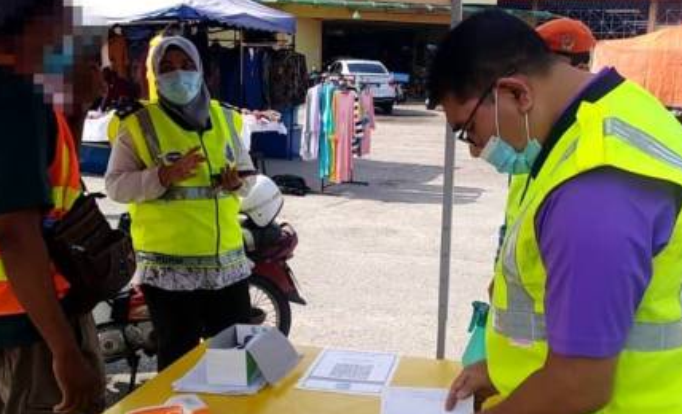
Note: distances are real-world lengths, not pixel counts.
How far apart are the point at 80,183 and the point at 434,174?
36.5 ft

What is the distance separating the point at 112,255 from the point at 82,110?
1.55 ft

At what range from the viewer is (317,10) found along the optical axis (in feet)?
93.4

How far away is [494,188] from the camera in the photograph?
11880mm

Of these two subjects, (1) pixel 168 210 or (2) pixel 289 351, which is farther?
(1) pixel 168 210

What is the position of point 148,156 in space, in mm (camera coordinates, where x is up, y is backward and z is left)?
(209, -3302, 801)

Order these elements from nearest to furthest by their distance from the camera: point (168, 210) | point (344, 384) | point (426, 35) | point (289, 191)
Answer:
point (344, 384) < point (168, 210) < point (289, 191) < point (426, 35)

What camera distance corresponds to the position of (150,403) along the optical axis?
7.35ft

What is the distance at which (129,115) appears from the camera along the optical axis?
337 cm

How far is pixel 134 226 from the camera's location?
340 cm

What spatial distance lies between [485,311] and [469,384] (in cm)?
36

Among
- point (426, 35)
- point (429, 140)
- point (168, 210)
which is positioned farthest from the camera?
point (426, 35)

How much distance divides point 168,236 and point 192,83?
0.66m

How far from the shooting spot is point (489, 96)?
59.4 inches

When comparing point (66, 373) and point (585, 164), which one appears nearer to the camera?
point (585, 164)

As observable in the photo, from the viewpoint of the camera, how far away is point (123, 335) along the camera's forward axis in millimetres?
4250

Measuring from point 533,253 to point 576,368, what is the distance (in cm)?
22

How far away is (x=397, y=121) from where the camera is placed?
23851 millimetres

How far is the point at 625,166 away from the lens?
1296mm

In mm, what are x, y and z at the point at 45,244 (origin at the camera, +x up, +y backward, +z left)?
(-95, -2003, 751)

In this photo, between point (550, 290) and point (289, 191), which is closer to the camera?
point (550, 290)

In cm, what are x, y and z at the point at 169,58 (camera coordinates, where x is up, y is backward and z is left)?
(64, -340, 74)

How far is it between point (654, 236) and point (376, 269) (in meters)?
5.77
